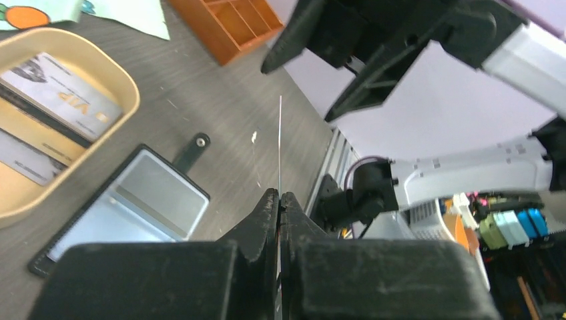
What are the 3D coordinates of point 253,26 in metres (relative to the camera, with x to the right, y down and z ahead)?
(-0.062, -0.291, 0.616)

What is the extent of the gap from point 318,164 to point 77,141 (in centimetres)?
44.7

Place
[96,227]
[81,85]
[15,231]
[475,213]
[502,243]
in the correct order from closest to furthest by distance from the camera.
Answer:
[15,231] < [96,227] < [81,85] < [475,213] < [502,243]

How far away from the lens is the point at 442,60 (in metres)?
0.626

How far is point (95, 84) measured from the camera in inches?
12.02

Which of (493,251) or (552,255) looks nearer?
(552,255)

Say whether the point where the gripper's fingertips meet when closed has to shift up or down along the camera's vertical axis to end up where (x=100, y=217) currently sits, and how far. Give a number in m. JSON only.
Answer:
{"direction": "down", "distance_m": 0.031}

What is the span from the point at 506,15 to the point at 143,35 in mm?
429

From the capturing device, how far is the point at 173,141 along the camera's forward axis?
0.361 metres

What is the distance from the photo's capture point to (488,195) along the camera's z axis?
3.947 ft

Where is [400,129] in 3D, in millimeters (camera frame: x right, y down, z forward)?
(302, -85, 740)

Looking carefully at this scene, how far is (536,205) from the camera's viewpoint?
1.114 metres

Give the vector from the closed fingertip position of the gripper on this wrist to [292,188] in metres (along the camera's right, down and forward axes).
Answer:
(0.019, 0.029, 0.359)

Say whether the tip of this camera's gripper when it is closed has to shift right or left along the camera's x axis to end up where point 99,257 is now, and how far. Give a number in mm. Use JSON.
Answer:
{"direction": "left", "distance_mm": 19}

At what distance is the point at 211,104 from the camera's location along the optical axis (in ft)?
1.455

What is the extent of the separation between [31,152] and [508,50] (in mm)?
455

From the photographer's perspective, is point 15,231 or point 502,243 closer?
point 15,231

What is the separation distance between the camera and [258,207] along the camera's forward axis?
0.382 feet

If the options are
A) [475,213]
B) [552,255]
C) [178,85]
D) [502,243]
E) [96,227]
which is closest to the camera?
[96,227]

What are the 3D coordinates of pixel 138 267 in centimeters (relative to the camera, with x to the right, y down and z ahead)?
(-1.6, 1.2, 3.2)

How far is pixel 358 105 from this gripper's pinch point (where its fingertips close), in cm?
12.4

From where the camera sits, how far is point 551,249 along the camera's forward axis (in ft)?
11.997

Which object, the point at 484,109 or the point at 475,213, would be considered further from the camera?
the point at 475,213

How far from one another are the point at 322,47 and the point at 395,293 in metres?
0.266

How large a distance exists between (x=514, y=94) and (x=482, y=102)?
59 millimetres

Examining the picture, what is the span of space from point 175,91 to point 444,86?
1.910ft

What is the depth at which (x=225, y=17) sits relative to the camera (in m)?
0.542
